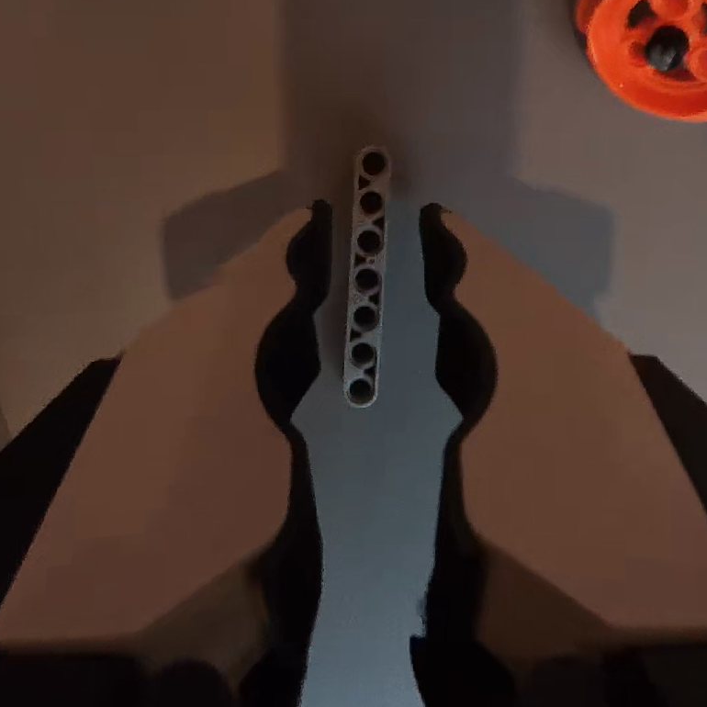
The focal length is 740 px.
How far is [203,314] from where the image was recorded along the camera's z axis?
104 millimetres

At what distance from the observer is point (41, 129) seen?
0.510 ft

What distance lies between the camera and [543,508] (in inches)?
2.99

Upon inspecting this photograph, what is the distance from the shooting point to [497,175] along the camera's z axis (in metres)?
0.16

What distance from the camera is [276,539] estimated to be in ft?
0.24

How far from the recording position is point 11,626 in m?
0.07

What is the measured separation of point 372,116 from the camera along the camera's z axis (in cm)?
15.3

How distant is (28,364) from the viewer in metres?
0.17
